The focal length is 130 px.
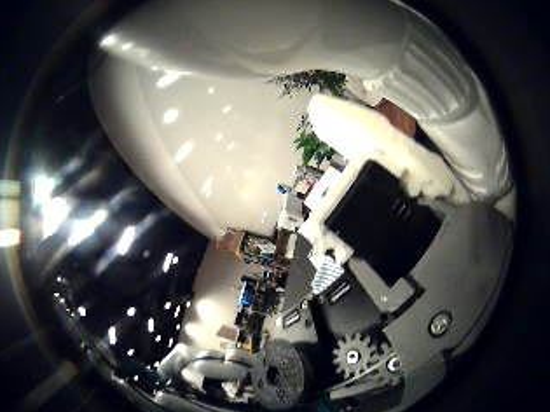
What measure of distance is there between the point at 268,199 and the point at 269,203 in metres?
0.063

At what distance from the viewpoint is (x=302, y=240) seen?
0.855 m

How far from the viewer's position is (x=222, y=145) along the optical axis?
0.989m

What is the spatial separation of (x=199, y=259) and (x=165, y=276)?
2127 millimetres

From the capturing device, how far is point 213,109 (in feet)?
2.394

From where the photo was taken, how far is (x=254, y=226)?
2192 millimetres

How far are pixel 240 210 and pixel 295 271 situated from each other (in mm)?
1282

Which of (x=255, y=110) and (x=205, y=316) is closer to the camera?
(x=255, y=110)

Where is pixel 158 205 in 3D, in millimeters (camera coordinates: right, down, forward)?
(-3299, -19, 2980)

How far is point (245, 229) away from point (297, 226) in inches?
69.82

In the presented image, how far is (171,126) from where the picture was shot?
0.866 metres

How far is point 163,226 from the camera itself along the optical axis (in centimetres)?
323.8

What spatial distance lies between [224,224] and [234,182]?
1.432 m

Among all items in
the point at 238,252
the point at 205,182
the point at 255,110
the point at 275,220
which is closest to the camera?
the point at 255,110

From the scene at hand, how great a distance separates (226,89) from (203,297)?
6677 mm

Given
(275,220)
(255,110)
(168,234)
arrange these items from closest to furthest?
(255,110) < (275,220) < (168,234)

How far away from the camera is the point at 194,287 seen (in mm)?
4732

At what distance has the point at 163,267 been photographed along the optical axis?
9.784 ft

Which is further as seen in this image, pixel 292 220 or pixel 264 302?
pixel 264 302

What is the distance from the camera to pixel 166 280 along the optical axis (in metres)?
3.335

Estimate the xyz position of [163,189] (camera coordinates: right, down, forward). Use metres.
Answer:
(-2.659, -0.391, 2.562)

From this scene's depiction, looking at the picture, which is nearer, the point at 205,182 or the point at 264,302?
the point at 205,182

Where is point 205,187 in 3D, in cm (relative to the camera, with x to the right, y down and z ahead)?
(-88.9, -23.3, 157.0)
